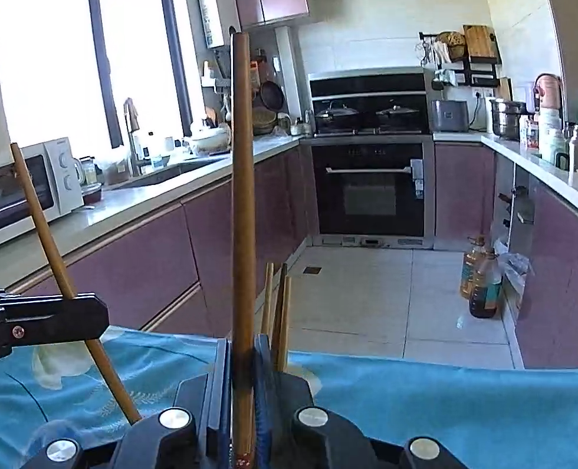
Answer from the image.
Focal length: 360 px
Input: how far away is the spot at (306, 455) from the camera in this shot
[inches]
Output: The depth is 2.7 inches.
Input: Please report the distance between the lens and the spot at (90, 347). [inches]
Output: Roughly 5.1 inches.
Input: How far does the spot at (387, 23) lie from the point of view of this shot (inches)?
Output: Looks like 93.5 inches.
